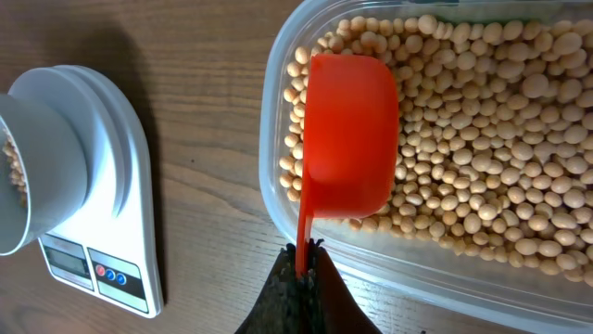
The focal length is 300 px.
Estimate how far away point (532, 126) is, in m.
0.113
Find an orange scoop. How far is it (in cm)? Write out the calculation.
Location: (353, 110)
Endpoints: (303, 164), (394, 170)
Span in pixels = sqrt((394 - 303)**2 + (170 - 164)**2) = 91 px
Actual span ~ 3.0 cm
Distance = focal length * actual span / span in pixels = 300 * 3.0 / 91 = 9.9 cm
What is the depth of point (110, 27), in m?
0.246
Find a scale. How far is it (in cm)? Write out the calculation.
Location: (97, 249)
Endpoints: (67, 66), (115, 304)
Span in pixels = sqrt((115 - 67)**2 + (304 - 66)**2) = 243 px
Actual span ~ 22.0 cm
Distance = focal length * actual span / span in pixels = 300 * 22.0 / 243 = 27.2 cm
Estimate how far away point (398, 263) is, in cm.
12.7
